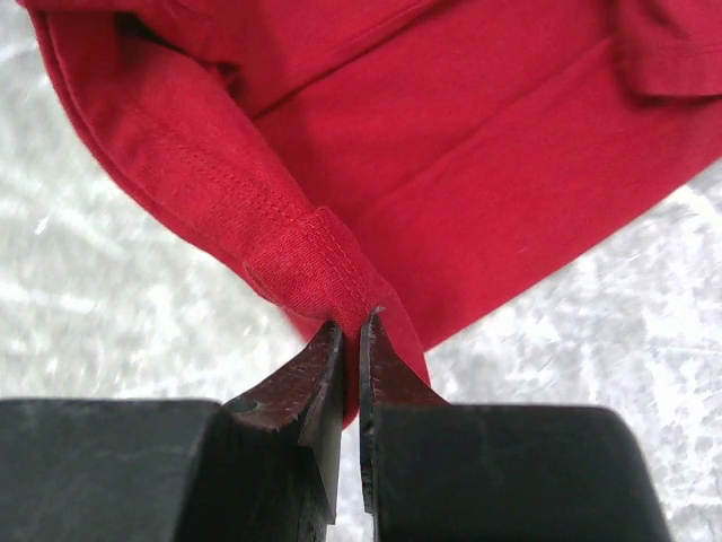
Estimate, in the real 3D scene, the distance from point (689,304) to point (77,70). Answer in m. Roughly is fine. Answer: 0.32
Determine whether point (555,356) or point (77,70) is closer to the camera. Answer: point (77,70)
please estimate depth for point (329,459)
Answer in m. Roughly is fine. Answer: 0.09
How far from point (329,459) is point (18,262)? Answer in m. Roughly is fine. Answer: 0.27
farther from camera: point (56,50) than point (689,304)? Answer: No.
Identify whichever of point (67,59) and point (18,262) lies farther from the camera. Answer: point (18,262)
